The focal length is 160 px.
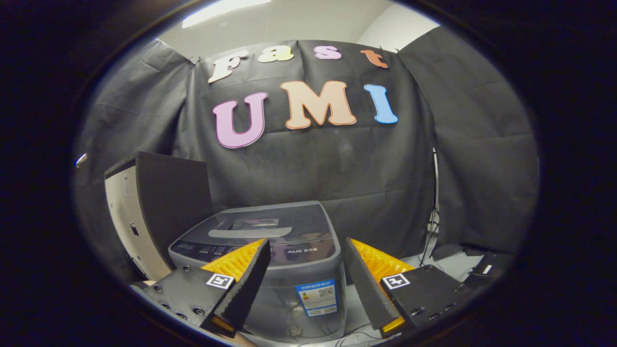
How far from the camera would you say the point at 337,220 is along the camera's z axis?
687 mm

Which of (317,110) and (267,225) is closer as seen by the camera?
(267,225)

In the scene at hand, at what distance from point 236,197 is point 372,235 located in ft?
2.29

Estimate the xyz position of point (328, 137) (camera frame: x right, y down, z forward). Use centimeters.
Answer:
(7.0, -21.3, 67.0)

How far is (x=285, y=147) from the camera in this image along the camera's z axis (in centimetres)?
66.3

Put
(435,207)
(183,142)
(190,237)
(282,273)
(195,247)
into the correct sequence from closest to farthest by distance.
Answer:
(282,273)
(195,247)
(190,237)
(183,142)
(435,207)

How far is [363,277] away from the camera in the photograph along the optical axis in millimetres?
83

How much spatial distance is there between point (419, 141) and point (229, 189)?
1.04m

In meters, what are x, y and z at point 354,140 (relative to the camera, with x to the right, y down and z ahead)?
(0.191, -0.205, 0.683)

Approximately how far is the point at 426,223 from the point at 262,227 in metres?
0.97

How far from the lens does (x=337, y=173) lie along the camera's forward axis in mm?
684

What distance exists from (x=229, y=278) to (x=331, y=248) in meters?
0.20

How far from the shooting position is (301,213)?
15.97 inches

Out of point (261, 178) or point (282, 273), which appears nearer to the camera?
point (282, 273)

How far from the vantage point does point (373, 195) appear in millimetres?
697

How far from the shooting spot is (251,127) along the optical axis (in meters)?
0.65

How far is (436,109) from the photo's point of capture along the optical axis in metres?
0.67

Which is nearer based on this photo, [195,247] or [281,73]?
[195,247]

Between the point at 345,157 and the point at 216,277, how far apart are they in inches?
26.68

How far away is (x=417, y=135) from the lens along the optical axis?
711mm

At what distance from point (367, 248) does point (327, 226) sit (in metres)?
0.20

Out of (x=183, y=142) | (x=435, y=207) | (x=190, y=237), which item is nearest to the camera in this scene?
(x=190, y=237)

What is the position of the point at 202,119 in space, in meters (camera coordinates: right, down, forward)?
(-0.600, -0.376, 0.649)
